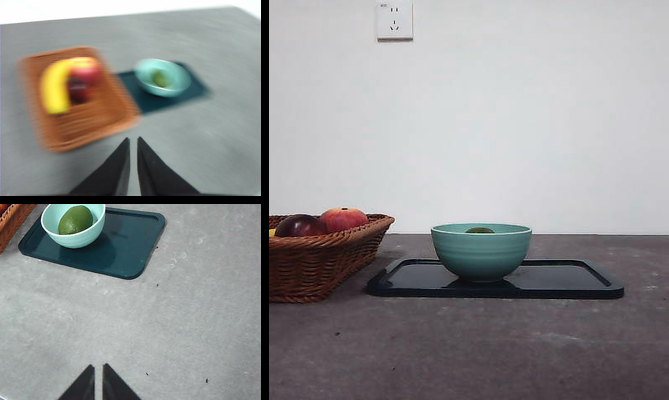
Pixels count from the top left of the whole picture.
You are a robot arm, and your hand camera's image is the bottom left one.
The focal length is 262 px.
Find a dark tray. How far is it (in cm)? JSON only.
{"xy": [128, 243], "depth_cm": 48.7}
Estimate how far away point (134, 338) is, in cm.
38.6
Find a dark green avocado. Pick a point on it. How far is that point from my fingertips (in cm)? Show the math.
Where the fingertips would meet: pixel (99, 372), depth: about 12.3 cm
Dark green avocado: pixel (74, 220), depth: about 46.3 cm
Ahead = object depth - fingertip depth = 46.3 - 12.3 = 34.0 cm
Right of the fingertips: about -4.0 cm
Down from the fingertips: about -18.7 cm
Distance = sqrt(ahead^2 + right^2 + down^2) = sqrt(34.0^2 + (-4.0)^2 + (-18.7)^2) = 39.0 cm
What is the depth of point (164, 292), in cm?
41.9
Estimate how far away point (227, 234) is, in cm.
45.7
